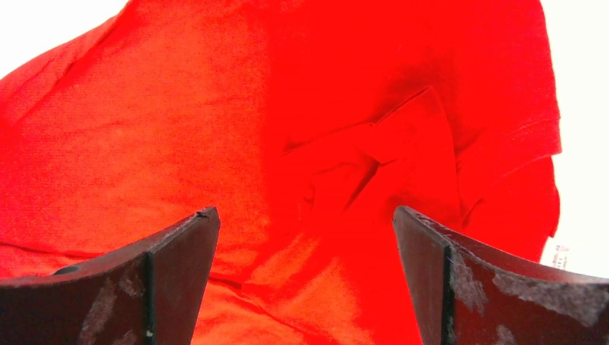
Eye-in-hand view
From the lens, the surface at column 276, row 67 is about 9.5 inches away.
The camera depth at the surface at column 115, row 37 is 11.1 inches.
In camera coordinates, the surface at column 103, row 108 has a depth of 11.7 inches.
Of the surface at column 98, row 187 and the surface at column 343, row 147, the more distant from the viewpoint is the surface at column 98, row 187.
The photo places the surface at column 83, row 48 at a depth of 11.6 inches.
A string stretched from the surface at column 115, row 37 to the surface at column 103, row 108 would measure 2.7 inches.
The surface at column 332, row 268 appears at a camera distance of 9.7 inches.
